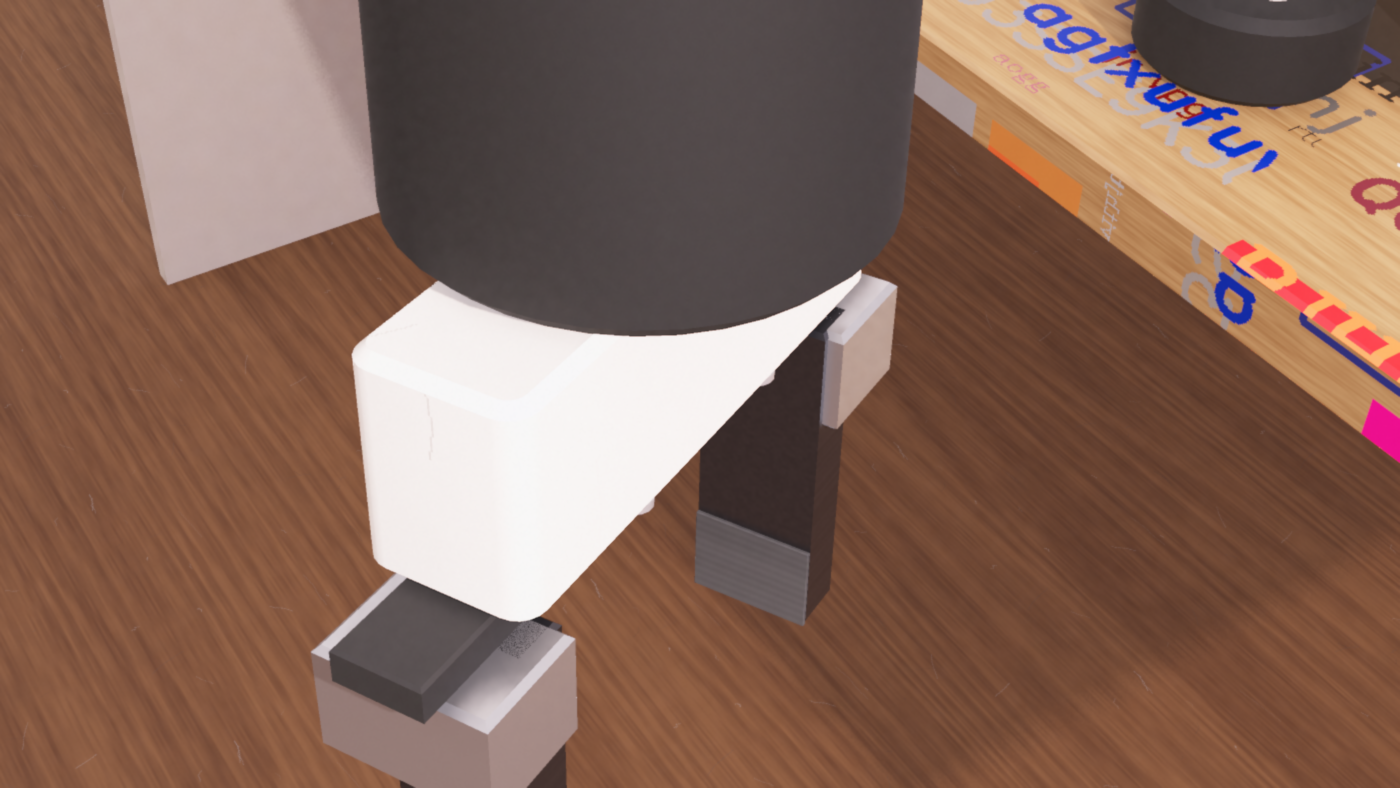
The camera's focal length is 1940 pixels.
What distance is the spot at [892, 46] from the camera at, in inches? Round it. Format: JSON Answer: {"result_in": 9}
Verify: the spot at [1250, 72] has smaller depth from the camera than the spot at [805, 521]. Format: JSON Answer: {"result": false}
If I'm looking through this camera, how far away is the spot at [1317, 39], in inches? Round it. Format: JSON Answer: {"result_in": 26}
